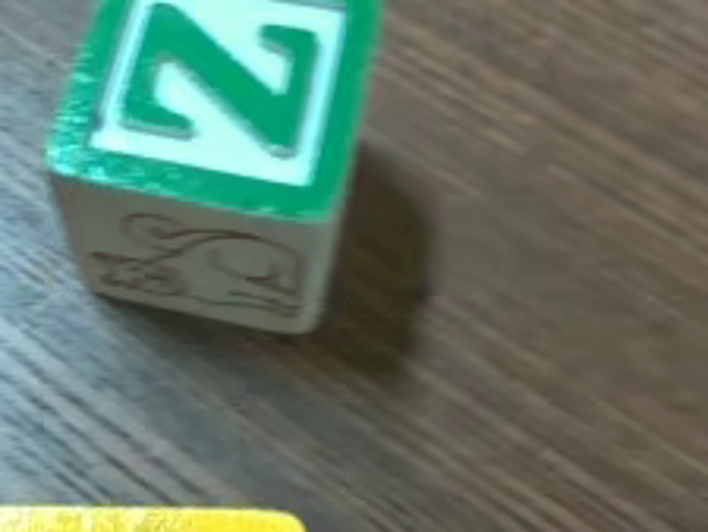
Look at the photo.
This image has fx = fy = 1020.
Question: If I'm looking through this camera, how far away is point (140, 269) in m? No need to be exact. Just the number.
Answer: 0.12

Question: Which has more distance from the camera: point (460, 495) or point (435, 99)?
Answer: point (435, 99)

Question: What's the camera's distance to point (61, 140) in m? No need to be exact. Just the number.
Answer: 0.10

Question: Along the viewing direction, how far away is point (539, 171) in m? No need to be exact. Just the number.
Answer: 0.14

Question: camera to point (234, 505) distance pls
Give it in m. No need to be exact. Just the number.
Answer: 0.12

